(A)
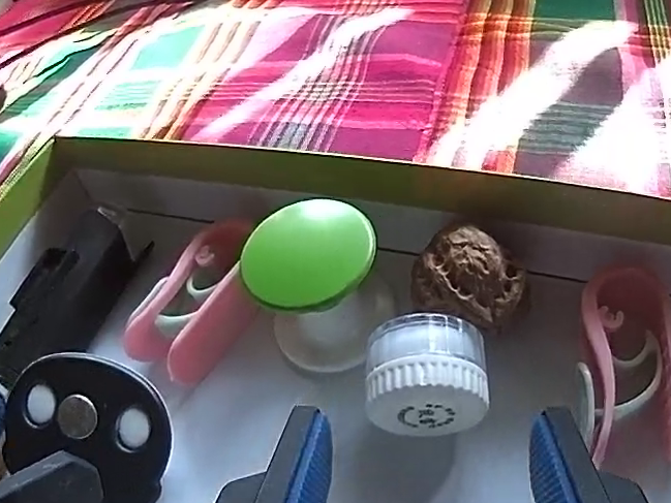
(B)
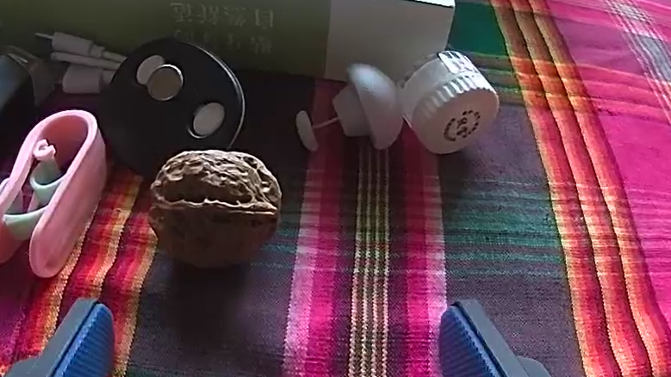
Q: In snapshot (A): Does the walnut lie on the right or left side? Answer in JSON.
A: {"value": "right"}
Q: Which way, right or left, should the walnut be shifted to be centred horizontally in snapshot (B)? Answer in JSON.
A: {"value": "right"}
